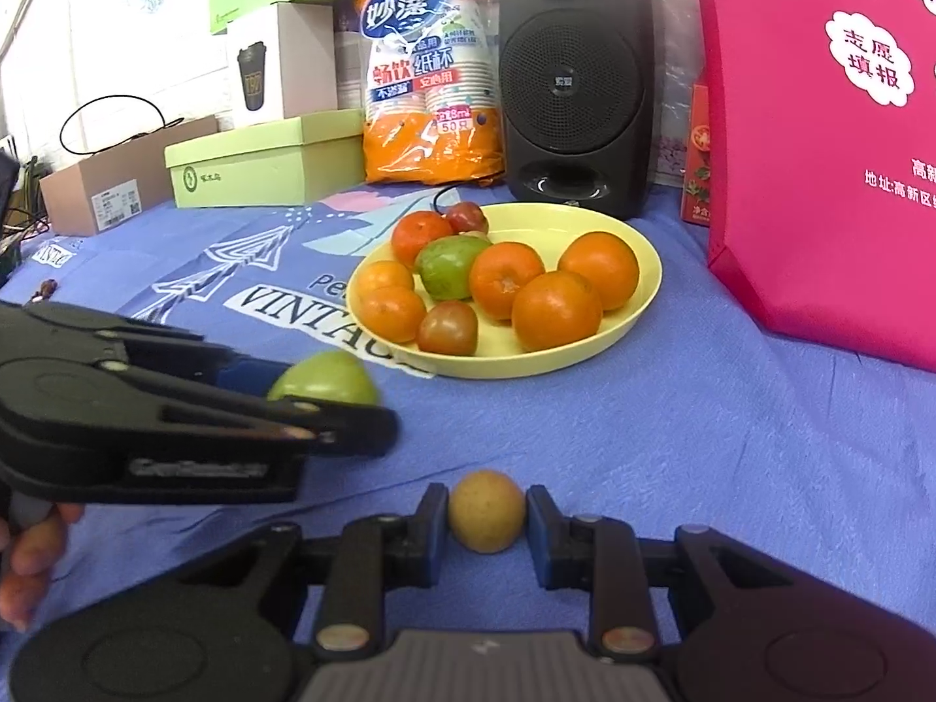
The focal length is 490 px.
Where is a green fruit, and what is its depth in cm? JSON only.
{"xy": [444, 262], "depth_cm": 26.9}
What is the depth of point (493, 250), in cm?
25.0
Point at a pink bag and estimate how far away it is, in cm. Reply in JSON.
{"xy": [855, 91], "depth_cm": 18.8}
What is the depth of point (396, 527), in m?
0.10
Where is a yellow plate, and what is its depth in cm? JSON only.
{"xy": [550, 230], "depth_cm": 34.2}
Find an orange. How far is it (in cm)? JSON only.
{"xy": [557, 309], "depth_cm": 21.7}
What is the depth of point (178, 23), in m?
0.56
